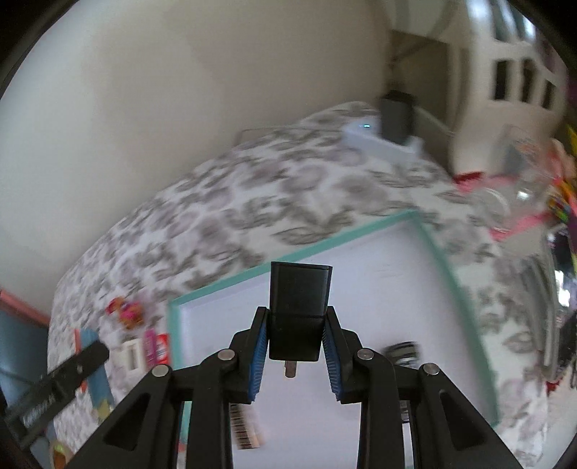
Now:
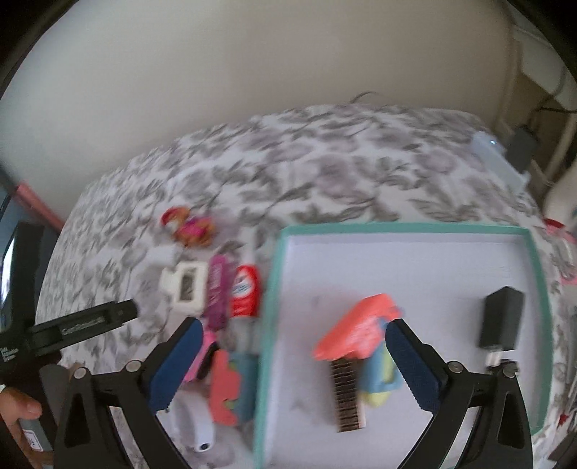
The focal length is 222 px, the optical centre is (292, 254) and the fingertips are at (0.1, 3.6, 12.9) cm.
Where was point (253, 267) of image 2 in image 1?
[166, 335]
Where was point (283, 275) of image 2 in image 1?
[183, 336]
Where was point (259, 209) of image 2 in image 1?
[162, 286]
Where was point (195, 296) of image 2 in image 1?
[138, 364]
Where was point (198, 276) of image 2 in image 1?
[137, 350]
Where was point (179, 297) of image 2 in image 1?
[131, 367]
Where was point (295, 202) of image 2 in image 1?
[185, 272]
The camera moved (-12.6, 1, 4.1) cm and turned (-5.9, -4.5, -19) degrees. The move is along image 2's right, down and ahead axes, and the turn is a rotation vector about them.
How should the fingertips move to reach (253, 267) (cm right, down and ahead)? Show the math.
Same point in image 1: (166, 335)
Lens distortion: too large to triangulate
Depth ≈ 21.6 cm
Right of the camera = (x - centre x) * depth / focal length = (253 - 292) * 21.6 / 222 = -3.8 cm
Down from the camera = (y - centre y) * depth / focal length = (267 - 254) * 21.6 / 222 = 1.3 cm
From the fingertips = (right, down, depth) - fingertips = (-3.8, 1.3, 21.6) - (0.1, 3.6, 12.9) = (-3.9, -2.3, 8.7) cm
Between the fingers? no
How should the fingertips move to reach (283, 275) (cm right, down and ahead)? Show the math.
Same point in image 1: (183, 336)
Lens distortion: too large to triangulate
Depth ≈ 20.9 cm
Right of the camera = (x - centre x) * depth / focal length = (283 - 292) * 20.9 / 222 = -0.8 cm
Down from the camera = (y - centre y) * depth / focal length = (275 - 254) * 20.9 / 222 = 2.0 cm
From the fingertips = (right, down, depth) - fingertips = (-0.8, 2.0, 20.9) - (0.1, 3.6, 12.9) = (-0.9, -1.6, 8.0) cm
Between the fingers? no
